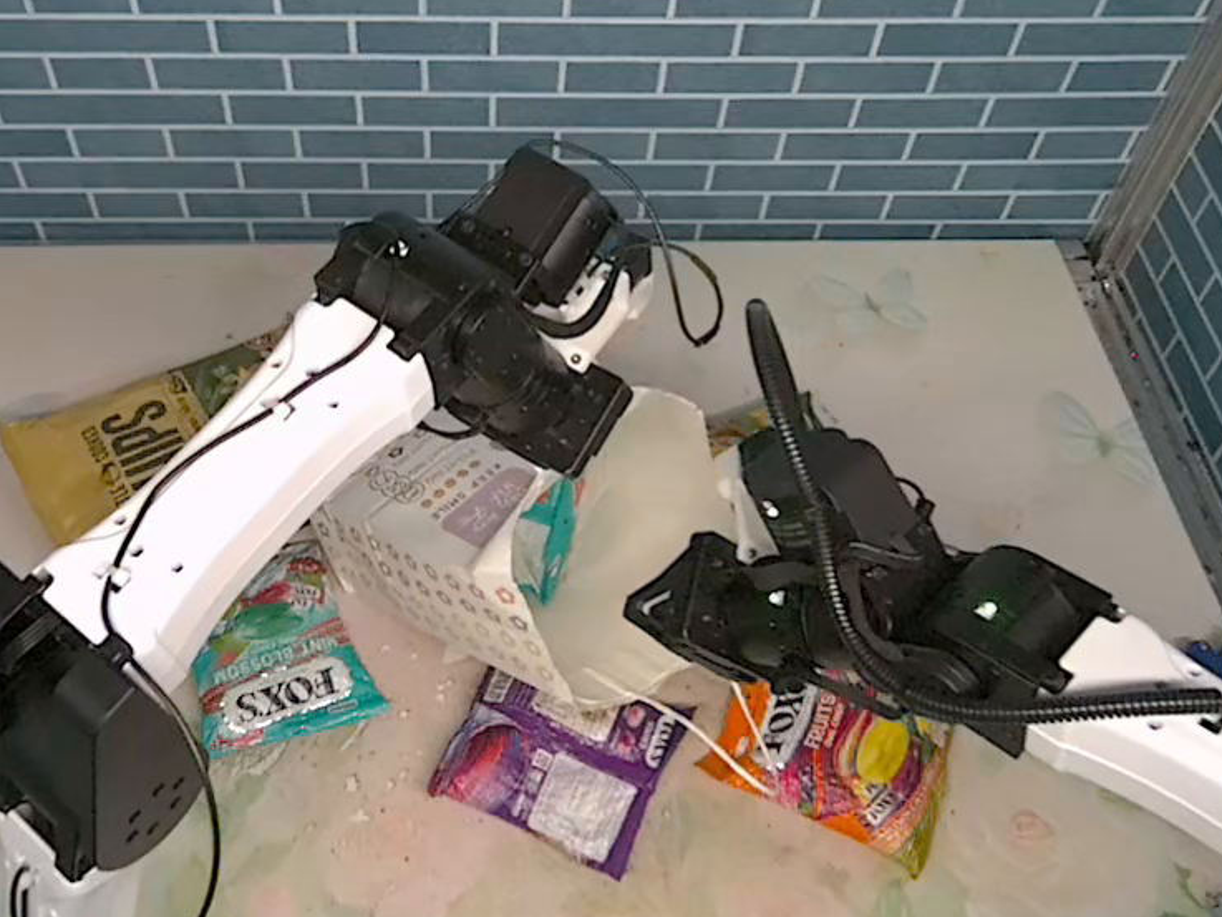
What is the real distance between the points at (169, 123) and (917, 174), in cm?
72.9
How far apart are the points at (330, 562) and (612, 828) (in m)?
0.297
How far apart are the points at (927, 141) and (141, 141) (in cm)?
75.9
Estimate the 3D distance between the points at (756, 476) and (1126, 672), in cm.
18.3
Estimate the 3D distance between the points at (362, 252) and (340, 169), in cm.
65.9
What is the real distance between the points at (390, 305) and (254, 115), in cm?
66.5
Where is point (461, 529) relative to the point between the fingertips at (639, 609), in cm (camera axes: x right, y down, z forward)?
-11.4, -4.6, 3.3
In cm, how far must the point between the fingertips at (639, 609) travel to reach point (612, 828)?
17.8
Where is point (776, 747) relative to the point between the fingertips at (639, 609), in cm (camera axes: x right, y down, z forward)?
11.1, 11.9, 9.9
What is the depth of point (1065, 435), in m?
1.104
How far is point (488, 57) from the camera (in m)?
1.100
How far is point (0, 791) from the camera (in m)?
0.537
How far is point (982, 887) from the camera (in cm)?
84.9
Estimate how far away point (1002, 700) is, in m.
0.535
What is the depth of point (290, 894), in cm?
84.1
